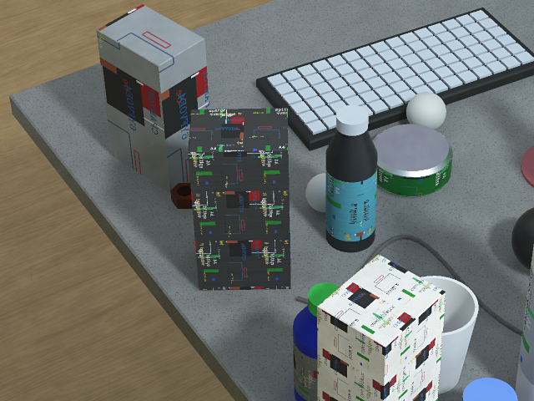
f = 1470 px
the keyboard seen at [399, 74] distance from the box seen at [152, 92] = 0.3 m
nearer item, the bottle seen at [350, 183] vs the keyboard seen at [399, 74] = the bottle
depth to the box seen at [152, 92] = 1.4 m
